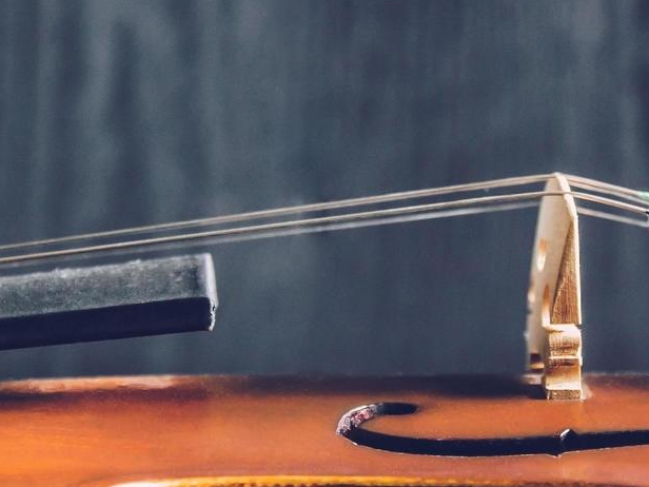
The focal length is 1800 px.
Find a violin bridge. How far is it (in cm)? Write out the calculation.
Pixel: (556, 297)
Opposite edges: (554, 174), (556, 398)
Size in the image = √((556 − 554)² + (398 − 174)²) = 224 px
Real size ≈ 3.4 cm
Depth = focal length × real size ÷ size in the image = 1800 × 3.4 ÷ 224 = 27.3 cm
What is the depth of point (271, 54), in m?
0.308
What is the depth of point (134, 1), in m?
0.307
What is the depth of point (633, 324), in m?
0.314
